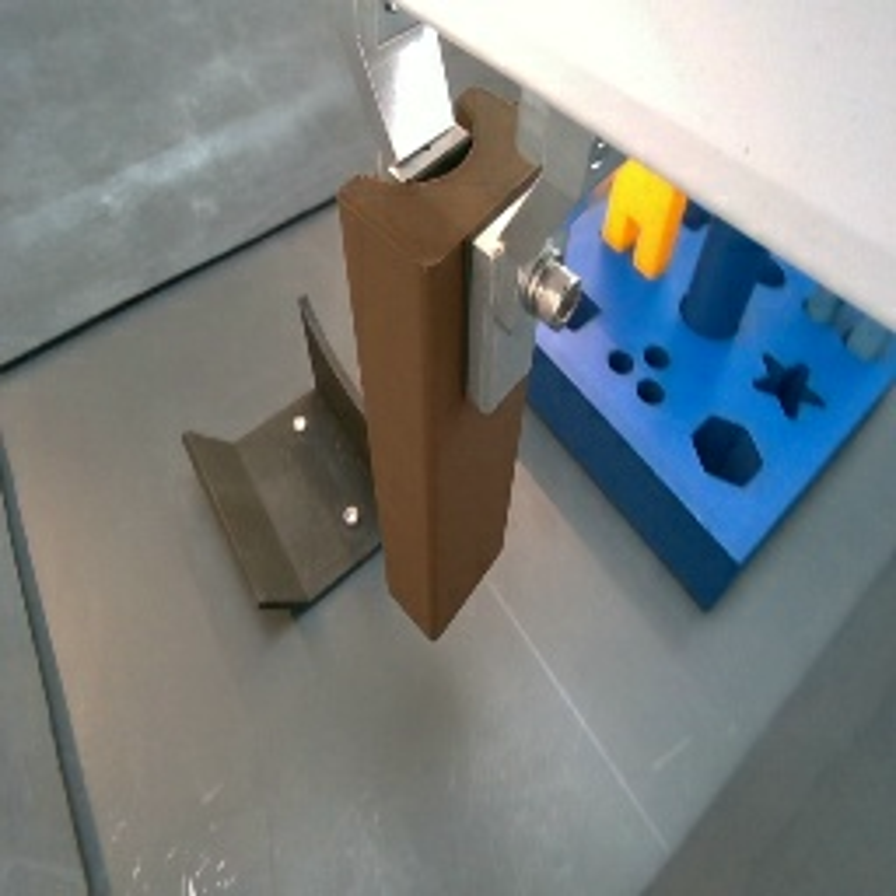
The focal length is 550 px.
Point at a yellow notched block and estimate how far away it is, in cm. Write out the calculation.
Location: (645, 211)
Edges: (606, 210), (677, 229)
Span in the image = √((677 − 606)² + (229 − 210)²) = 73 px
Physical span ≈ 5.6 cm
Depth = focal length × physical span ÷ span in the image = 550 × 5.6 ÷ 73 = 42.2 cm
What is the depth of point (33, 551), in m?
0.373
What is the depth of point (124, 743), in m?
0.314
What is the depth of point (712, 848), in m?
0.269
